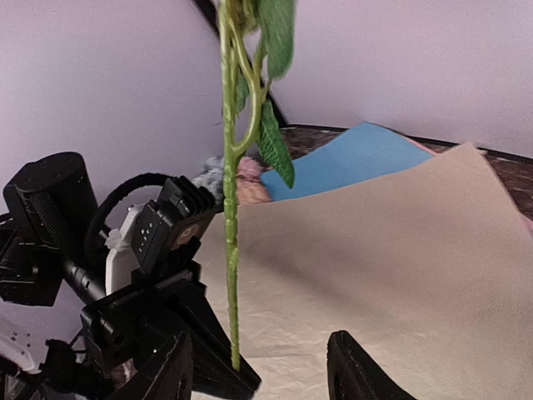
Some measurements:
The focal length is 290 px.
Q1. What's the along-axis gap between the gripper tips and the paper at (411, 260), in millimeters? Format: JSON
A1. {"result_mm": 194}

Q2. how much do we shift the wrist sideways to center the fingers on the paper
Report lengths in millimeters. Format: JSON Count right as positive.
A2. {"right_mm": 191}

